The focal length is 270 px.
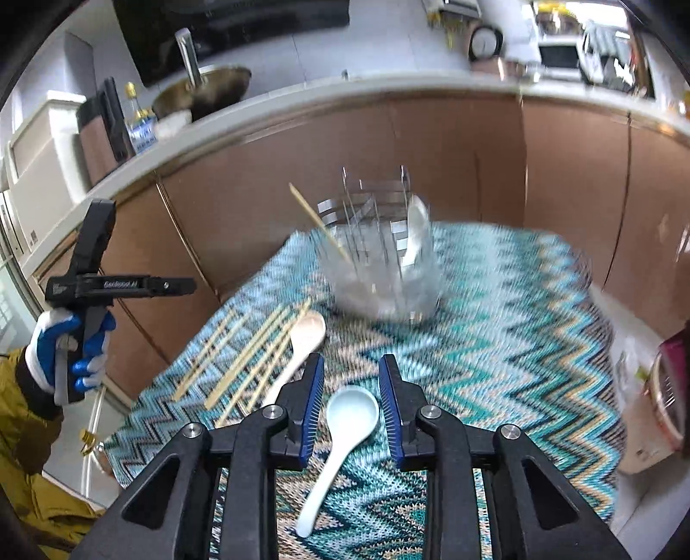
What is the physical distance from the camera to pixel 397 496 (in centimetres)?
16.8

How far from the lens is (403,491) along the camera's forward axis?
17.0cm

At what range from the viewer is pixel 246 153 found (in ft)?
1.572

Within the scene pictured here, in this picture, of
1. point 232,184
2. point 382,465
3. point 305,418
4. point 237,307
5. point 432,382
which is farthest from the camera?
point 232,184

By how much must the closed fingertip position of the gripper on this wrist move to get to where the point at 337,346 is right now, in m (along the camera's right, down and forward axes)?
(-0.018, 0.029, 0.192)

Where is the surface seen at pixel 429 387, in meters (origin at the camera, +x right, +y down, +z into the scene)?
(0.077, 0.094, 0.244)

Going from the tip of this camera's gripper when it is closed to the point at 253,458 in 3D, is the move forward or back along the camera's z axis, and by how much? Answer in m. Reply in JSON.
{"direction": "back", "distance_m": 0.072}

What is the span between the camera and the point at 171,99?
0.442m

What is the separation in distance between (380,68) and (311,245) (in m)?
1.038

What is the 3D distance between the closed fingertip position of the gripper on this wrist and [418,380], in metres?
0.152

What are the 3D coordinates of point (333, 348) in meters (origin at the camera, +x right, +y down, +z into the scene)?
(-0.022, 0.068, 0.320)

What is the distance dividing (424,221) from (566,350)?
21.6 centimetres

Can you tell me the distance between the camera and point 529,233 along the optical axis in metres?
0.400

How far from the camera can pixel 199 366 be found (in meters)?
0.348

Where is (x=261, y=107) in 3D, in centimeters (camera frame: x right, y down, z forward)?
(-18.9, -39.0, 43.2)

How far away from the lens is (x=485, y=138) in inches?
26.73

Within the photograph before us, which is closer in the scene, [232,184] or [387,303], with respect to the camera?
[387,303]

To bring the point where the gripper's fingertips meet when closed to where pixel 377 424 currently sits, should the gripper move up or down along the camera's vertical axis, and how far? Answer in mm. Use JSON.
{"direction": "down", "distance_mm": 86}

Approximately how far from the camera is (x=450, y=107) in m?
0.584

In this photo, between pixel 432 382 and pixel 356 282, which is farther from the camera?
pixel 356 282

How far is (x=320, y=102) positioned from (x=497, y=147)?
628mm

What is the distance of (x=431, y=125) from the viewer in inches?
23.57

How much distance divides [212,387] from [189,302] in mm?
373

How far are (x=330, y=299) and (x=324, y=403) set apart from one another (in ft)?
0.571

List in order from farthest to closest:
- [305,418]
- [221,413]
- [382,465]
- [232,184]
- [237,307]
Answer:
[232,184] > [237,307] > [221,413] > [382,465] > [305,418]

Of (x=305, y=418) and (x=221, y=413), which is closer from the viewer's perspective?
(x=305, y=418)

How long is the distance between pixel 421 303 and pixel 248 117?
0.498 metres
